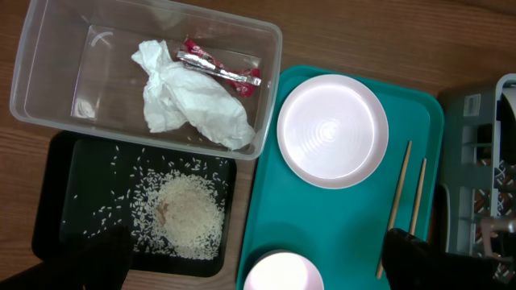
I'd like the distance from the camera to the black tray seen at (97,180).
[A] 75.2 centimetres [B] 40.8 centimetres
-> B
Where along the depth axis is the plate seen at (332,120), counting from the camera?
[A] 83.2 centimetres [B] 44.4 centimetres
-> B
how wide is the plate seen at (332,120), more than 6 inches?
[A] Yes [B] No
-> A
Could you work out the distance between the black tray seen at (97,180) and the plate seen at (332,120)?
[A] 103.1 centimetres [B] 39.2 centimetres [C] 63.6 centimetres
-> B
